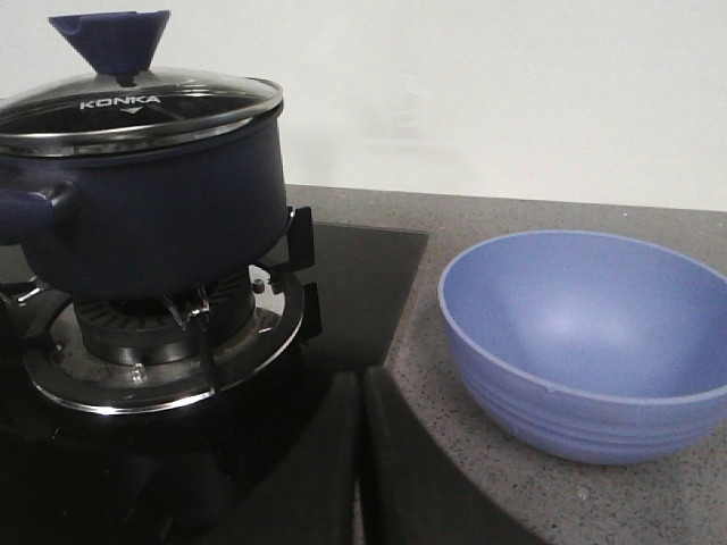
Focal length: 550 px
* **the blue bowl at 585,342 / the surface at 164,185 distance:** 0.26 m.
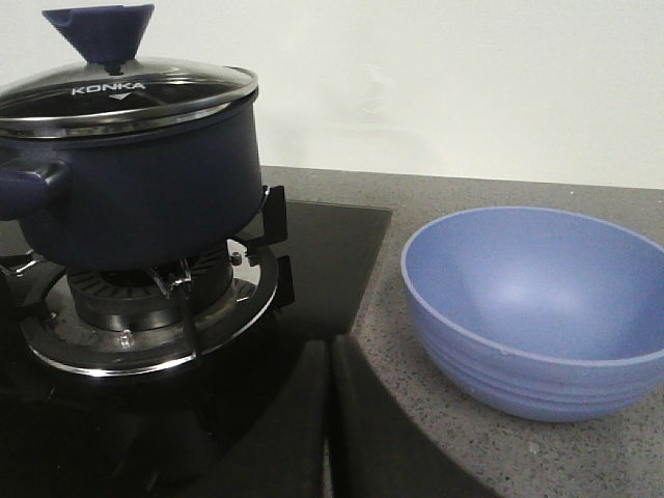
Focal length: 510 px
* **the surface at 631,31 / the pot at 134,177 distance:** 0.47 m.
